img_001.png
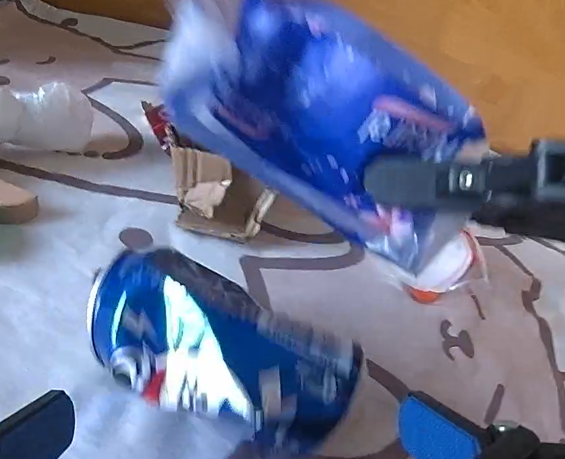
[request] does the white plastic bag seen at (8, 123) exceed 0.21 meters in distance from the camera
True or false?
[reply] true
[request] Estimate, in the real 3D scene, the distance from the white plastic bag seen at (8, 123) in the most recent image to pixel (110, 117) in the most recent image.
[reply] 0.127 meters
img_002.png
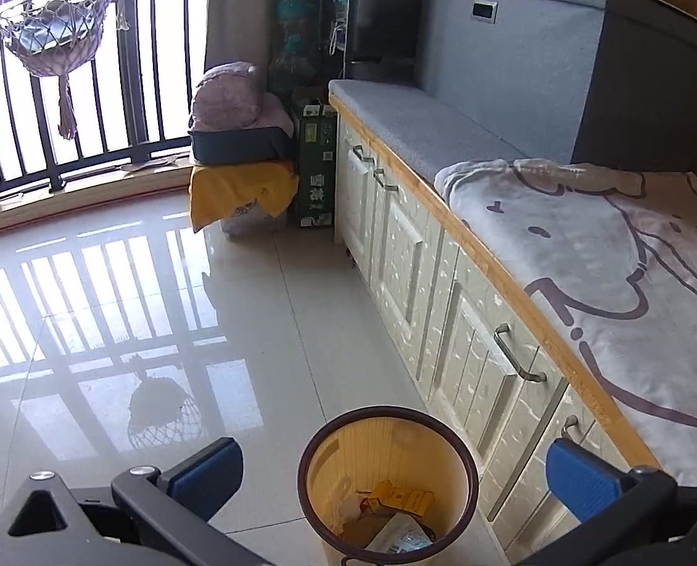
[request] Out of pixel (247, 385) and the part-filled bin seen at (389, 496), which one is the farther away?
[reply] pixel (247, 385)
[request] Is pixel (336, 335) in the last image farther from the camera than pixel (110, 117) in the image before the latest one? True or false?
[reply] true
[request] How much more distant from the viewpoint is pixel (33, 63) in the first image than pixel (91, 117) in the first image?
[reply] 0.121 meters
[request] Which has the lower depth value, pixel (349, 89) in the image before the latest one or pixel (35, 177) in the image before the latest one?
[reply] pixel (349, 89) in the image before the latest one
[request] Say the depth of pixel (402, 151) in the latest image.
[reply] 0.783 meters
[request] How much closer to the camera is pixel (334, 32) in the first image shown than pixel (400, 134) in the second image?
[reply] 0.656 meters
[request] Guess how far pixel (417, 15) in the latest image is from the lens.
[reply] 1.153 meters
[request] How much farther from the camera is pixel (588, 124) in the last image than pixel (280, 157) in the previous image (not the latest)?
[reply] 0.456 meters
